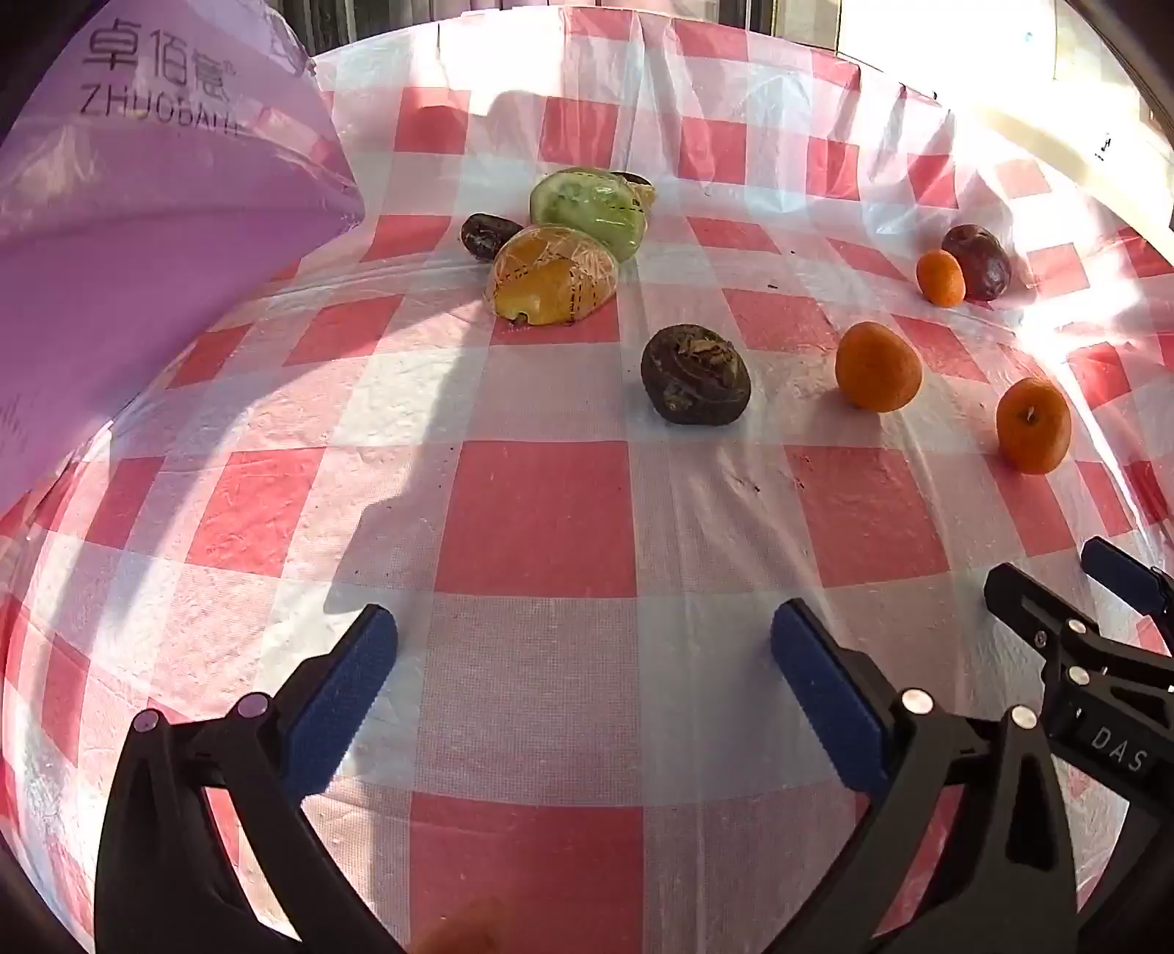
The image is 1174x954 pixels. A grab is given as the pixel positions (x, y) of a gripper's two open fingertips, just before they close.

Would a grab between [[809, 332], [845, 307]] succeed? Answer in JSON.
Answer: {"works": false, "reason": "misses"}

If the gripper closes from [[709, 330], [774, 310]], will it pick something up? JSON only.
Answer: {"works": false, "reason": "misses"}

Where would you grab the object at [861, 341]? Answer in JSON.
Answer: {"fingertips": [[798, 385], [925, 395]]}

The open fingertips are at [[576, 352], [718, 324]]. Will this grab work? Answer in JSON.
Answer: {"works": false, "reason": "misses"}

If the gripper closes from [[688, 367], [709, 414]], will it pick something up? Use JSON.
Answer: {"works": false, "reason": "too_narrow"}

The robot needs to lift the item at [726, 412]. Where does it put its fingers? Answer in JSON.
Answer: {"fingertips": [[612, 372], [774, 409]]}

